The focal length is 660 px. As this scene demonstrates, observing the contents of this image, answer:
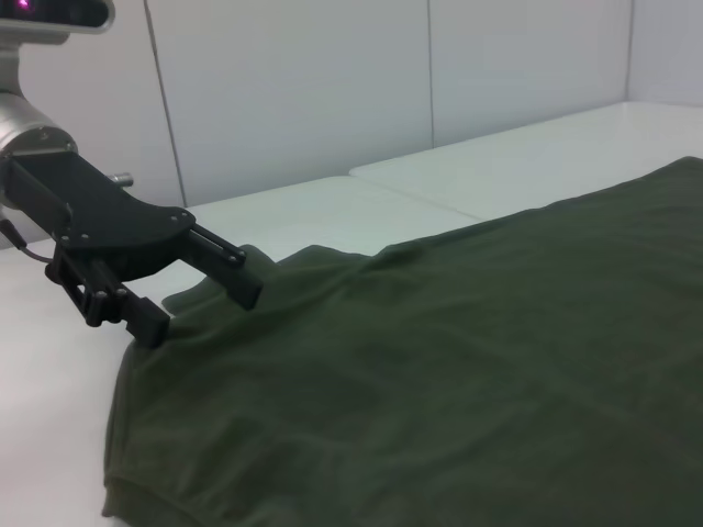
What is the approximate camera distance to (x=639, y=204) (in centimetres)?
69.0

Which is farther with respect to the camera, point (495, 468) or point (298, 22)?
point (298, 22)

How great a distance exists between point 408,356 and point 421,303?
0.254 feet

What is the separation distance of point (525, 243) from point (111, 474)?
0.41m

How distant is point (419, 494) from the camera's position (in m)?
0.32

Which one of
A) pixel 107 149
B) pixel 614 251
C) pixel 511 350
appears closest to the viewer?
pixel 511 350

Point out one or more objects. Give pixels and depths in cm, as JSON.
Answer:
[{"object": "shirt", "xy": [461, 362], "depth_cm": 43.0}]

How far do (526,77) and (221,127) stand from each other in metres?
0.52

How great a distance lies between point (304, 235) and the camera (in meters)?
0.70

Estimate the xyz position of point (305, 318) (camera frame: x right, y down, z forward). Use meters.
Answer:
(-0.039, 0.040, 0.498)

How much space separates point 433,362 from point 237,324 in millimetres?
154

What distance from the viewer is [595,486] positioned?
1.037 feet

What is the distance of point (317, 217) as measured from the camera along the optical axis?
750 mm

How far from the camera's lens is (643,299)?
49.2 cm

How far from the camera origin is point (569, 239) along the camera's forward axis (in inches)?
24.28

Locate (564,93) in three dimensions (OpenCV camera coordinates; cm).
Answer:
(35.2, -29.4, 114.5)

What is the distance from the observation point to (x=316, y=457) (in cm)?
35.3
